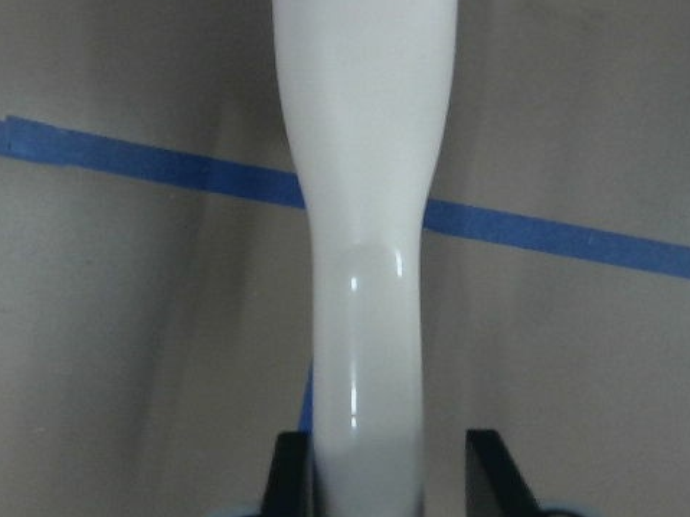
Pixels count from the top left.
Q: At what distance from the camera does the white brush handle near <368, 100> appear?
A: Around 0.131 m.
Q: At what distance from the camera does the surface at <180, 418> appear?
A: Around 0.209 m.
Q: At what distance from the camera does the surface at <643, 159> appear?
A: Around 0.197 m.
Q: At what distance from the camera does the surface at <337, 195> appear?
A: Around 0.135 m.
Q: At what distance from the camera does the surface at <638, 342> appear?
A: Around 0.213 m.
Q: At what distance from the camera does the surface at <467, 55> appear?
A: Around 0.186 m.
